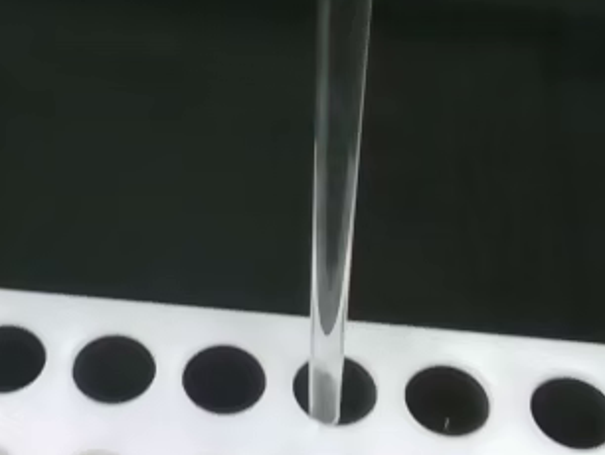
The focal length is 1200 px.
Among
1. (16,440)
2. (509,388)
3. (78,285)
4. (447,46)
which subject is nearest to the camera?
(16,440)

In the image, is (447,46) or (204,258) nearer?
(204,258)

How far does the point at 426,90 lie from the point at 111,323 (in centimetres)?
21.8

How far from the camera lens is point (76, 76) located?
0.479 meters

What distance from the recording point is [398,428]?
1.002 ft

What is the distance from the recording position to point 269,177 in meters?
0.458

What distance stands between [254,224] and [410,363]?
0.458 feet

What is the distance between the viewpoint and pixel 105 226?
437 millimetres

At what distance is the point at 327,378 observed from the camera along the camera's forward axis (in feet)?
1.013

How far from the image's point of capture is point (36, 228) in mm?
433

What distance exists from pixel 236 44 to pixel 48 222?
11.7 cm

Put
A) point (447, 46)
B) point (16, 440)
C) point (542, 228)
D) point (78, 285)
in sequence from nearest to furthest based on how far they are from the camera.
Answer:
point (16, 440) < point (78, 285) < point (542, 228) < point (447, 46)

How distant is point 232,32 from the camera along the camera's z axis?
50.1 cm

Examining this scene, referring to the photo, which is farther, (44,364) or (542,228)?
(542,228)

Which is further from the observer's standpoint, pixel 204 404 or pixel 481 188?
pixel 481 188

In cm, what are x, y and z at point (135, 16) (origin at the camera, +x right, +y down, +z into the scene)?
(-7.0, -8.8, 50.1)

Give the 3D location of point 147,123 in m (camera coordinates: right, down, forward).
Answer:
(-0.060, -0.041, 0.467)

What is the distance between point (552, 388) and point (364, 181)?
15.6cm

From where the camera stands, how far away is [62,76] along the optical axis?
1.569ft

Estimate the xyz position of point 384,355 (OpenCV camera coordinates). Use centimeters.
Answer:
(2.1, 3.3, 31.7)

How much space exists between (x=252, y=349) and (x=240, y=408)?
1.6cm

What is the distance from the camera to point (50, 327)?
0.313 meters

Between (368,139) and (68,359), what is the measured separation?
0.199 m
